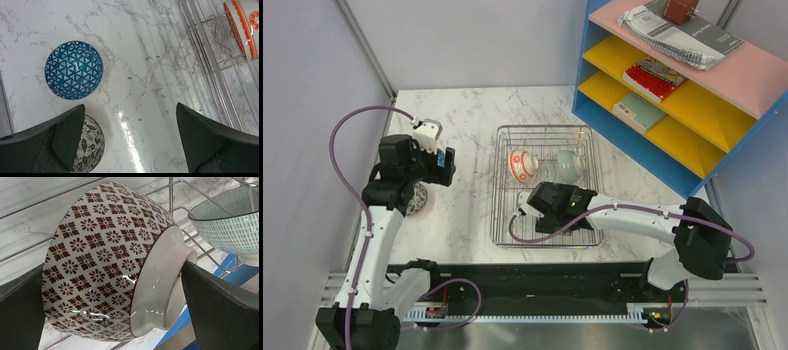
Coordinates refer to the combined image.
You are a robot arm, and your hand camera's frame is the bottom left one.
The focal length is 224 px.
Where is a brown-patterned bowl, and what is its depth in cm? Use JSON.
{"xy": [104, 293], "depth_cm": 10.6}
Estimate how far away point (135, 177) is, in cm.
21.0
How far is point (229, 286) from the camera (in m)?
0.10
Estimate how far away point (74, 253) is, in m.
0.11
